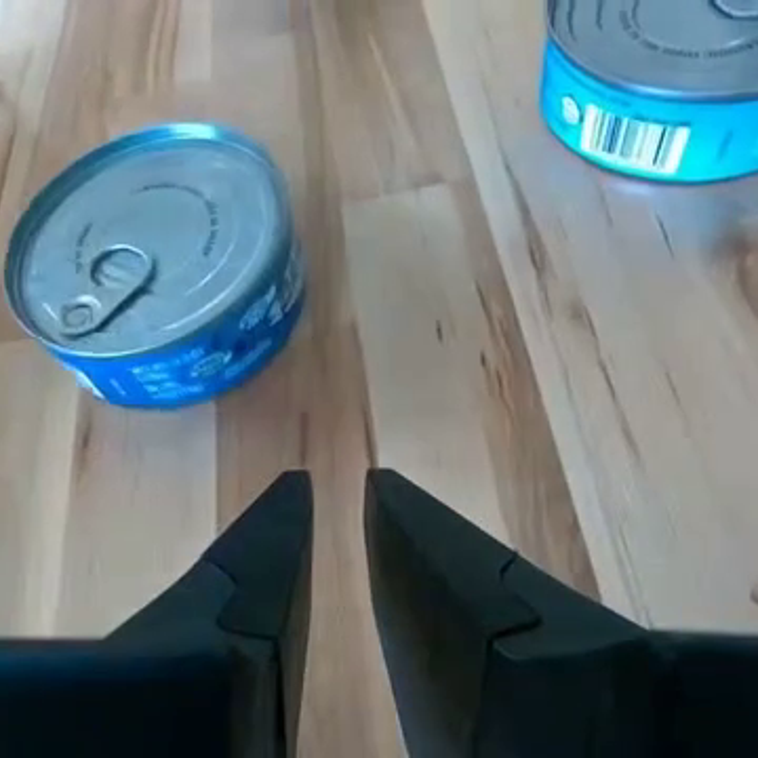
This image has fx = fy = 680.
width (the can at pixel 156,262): 78 millimeters.
